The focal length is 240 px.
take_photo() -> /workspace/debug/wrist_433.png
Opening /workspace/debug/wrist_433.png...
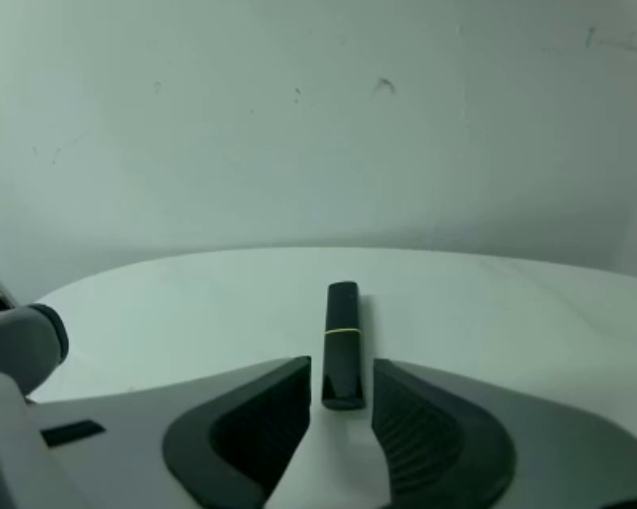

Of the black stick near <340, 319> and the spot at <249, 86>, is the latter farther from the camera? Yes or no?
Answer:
Yes.
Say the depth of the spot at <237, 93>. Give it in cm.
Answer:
15.9cm.
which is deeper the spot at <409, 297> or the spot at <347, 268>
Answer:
The spot at <347, 268>.
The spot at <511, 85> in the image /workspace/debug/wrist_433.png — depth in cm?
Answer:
11.0cm.
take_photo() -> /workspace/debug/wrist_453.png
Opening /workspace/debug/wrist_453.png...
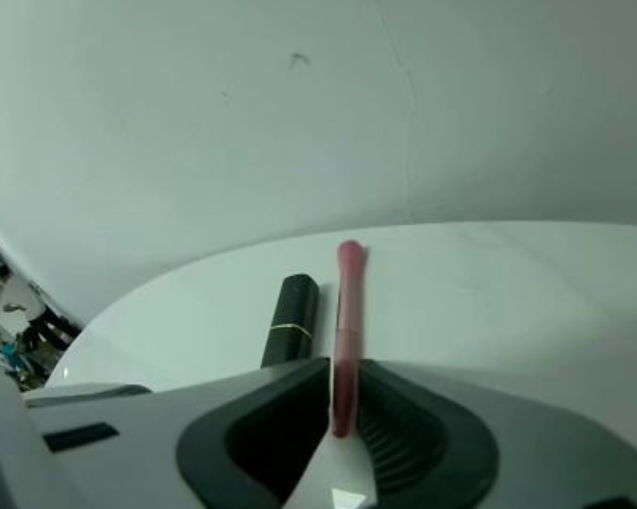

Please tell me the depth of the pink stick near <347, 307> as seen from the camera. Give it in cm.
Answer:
13.5cm.
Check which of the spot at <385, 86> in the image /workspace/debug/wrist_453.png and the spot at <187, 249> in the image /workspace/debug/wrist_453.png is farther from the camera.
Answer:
The spot at <187, 249> in the image /workspace/debug/wrist_453.png.
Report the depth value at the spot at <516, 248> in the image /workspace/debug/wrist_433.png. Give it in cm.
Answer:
18.0cm.
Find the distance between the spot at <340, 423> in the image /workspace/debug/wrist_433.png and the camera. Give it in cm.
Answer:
10.9cm.
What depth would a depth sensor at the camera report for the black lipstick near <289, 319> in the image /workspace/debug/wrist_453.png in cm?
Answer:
13.2cm.
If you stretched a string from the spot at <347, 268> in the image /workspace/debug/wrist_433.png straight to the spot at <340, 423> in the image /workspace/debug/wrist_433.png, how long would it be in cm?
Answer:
11.4cm.
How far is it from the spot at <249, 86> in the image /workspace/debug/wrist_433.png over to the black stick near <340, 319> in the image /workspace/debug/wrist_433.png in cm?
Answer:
17.3cm.
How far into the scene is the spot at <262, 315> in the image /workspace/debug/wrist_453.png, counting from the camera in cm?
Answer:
17.9cm.
